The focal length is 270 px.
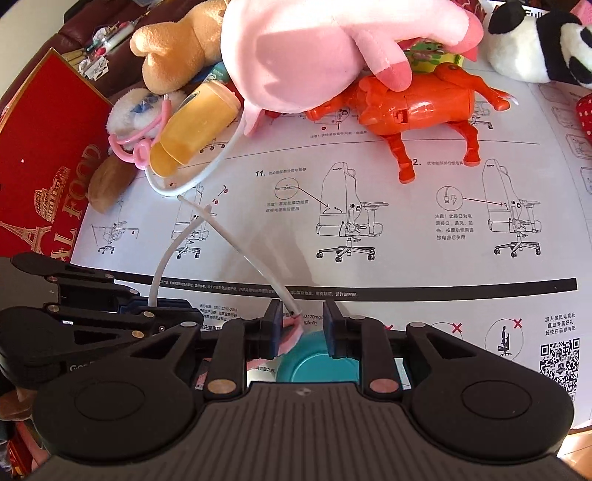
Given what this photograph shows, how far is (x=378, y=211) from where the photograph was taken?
19.9cm

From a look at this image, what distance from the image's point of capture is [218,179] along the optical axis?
10.14 inches

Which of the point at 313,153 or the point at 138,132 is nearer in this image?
the point at 313,153

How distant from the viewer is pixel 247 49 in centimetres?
15.8

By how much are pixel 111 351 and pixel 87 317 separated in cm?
3.0

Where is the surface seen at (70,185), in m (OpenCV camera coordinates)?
(-0.342, -0.080, 0.292)

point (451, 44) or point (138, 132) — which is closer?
point (451, 44)

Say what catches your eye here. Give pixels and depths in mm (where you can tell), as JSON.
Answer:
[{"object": "large pink plush", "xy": [314, 48], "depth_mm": 151}, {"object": "panda", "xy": [536, 48]}, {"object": "tan bear", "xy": [174, 55], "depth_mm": 250}, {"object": "teal cap", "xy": [314, 364], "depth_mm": 140}, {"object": "orange toy animal", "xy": [418, 107], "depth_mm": 175}, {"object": "red box", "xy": [40, 155]}]

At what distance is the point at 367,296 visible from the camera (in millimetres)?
180

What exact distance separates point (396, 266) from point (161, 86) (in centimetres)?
33.9

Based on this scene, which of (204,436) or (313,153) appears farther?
(313,153)

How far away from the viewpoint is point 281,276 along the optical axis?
0.203 metres

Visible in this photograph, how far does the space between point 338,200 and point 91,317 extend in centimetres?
18.6

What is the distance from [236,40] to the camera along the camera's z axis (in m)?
0.157

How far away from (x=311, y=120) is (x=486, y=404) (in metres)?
0.239

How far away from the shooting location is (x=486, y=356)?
6.0cm

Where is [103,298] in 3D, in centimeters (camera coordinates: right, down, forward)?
(-13.9, 4.0, 15.2)

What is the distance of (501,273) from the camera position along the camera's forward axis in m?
0.156
